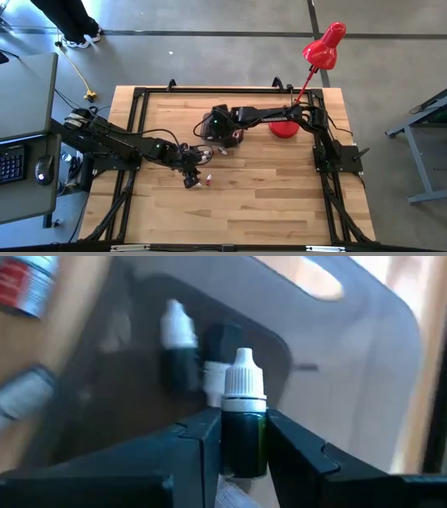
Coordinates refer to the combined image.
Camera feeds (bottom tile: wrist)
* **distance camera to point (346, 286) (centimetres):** 20.6
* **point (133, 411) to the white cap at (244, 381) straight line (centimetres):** 7.6
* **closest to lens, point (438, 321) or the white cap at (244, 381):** white cap at (244, 381)
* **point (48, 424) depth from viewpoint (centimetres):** 13.0
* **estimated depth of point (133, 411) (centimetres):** 14.6
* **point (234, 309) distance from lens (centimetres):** 16.7
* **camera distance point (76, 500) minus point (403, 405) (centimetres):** -20.4
